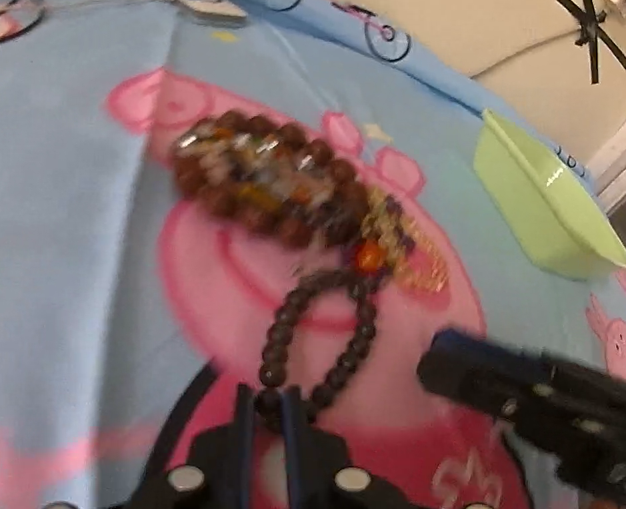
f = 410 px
Question: Estimate the distance from the camera to point column 166, row 8. No need to be exact. Tell me briefly.
Answer: Approximately 31 centimeters.

Question: Guess how far point column 129, row 196 is from the lens. No need to be exact. Tell me briefly.
Answer: It's roughly 16 centimeters from the lens.

Question: am i right that point column 419, row 208 is further from camera than point column 106, row 311
Answer: yes

Question: What distance is there between point column 106, row 311 and point column 371, row 128? No need to be exact. Tell me briefly.
Answer: approx 25 centimeters

Question: From where the camera sits, does point column 371, row 128 lie nearer than point column 299, row 379?
Answer: no

Question: How much distance separates the camera from point column 393, row 165? No need to be exact. Tell me briefly.
Answer: The camera is 28 centimeters from point column 393, row 165.

Question: Give the 3D distance separating point column 393, row 165 and point column 419, row 208. No need to be exact. Tell me briefly.
Answer: Around 4 centimeters, point to point.

